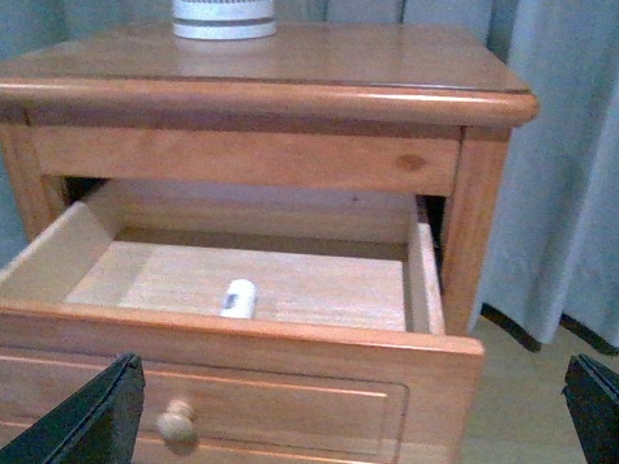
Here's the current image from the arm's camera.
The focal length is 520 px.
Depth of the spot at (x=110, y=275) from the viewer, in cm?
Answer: approximately 49.3 centimetres
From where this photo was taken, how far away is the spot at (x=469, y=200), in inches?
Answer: approximately 17.2 inches
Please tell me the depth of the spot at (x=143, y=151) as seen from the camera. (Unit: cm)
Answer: approximately 46.1 centimetres
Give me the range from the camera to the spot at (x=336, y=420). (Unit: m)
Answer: approximately 0.303 metres
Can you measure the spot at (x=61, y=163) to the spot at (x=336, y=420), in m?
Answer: approximately 0.349 metres
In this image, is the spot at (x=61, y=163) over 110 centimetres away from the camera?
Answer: no
